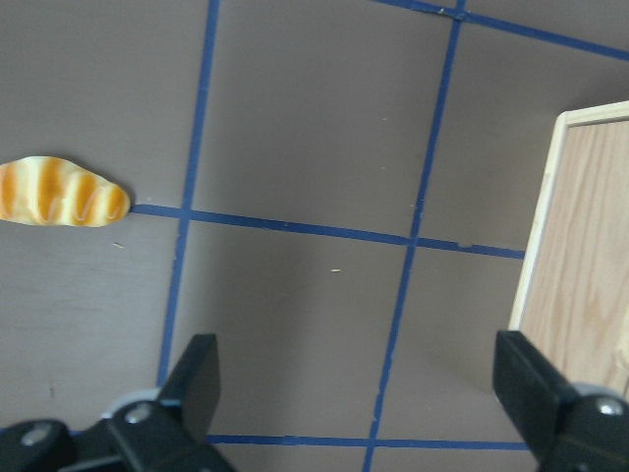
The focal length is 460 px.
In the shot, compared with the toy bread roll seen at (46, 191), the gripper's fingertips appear lower.
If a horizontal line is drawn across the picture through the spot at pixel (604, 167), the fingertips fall below it.
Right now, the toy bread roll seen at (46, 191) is 346 millimetres from the gripper tips.
